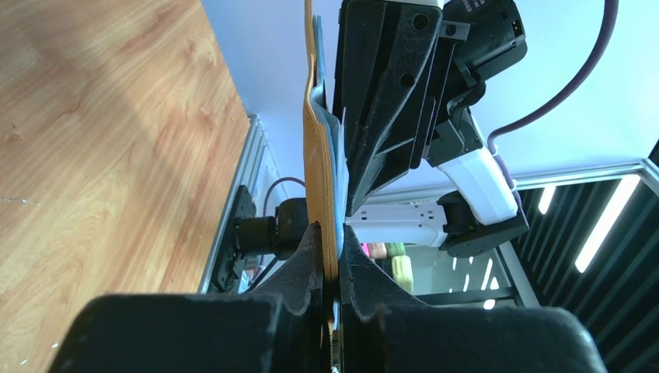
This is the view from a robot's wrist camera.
**Question:** Distance of the spot at pixel 534,255 from the lens, in inches? Roughly is fine. Digits only.
**Answer:** 151

**Question:** i need the depth for the spot at pixel 469,178
Measure in inches. Roughly is fine. Digits only.
**Answer:** 16

**Question:** Is the spot at pixel 459,195 less than 44 in out from the lens? Write 1 for yes and 0 for no.
**Answer:** 1

**Question:** the depth at the spot at pixel 407,93, in inches? Roughly is fine. Digits only.
**Answer:** 7

**Question:** What distance separates the spot at pixel 224,266 from the camera, in inches? Roughly is fine. Digits only.
**Answer:** 19

**Question:** Let me know the depth of the spot at pixel 510,224. Measure in inches. Roughly is fine. Digits only.
**Answer:** 19

**Question:** distance camera the spot at pixel 430,113
Measure in inches. Roughly is fine. Digits only.
**Answer:** 9

**Question:** What distance is there between the spot at pixel 224,266 and the spot at pixel 510,224, in inches? Roughly is fine. Digits only.
**Answer:** 16

